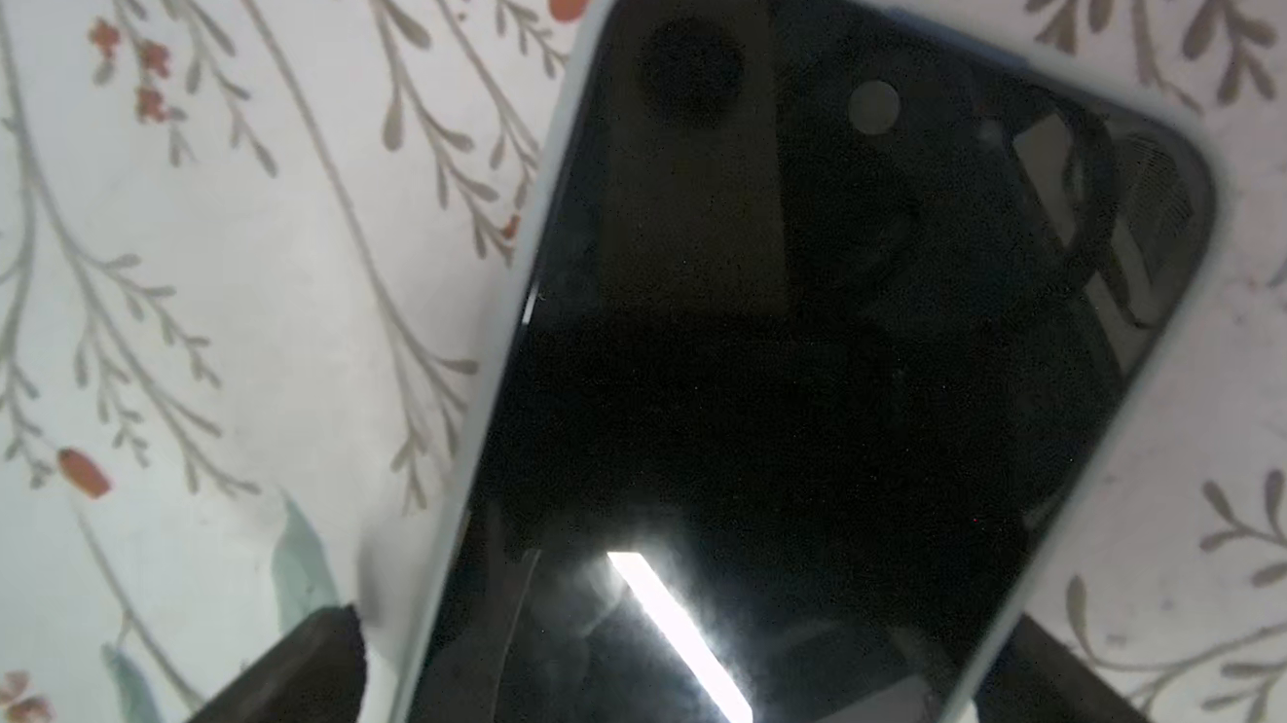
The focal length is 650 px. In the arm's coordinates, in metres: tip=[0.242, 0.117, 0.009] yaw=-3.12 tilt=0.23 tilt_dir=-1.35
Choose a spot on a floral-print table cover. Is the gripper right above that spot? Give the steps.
Floral-print table cover: at (90, 199)
Spot straight below the gripper: (677, 641)
Error right in the image ≈ -0.077 m
Error up in the image ≈ 0.060 m
Image right, in the arm's axes = (cos(yaw), sin(yaw)) = (cos(-3.12), sin(-3.12)) = (-1.000, -0.022)
Image up, in the arm's axes = (-sin(yaw), cos(yaw)) = (0.022, -1.000)
Move = error right × image right + error up × image up = -0.077 × (-1.000, -0.022) + 0.060 × (0.022, -1.000) = (0.078, -0.058) m
Target = tip + move = (0.242, 0.117) + (0.078, -0.058) = (0.320, 0.059) m
Length of the move = √(0.078² + (-0.058)²) = 0.097 m
Lined up (within 0.02 m)? 0.097 ≥ 0.02, so no
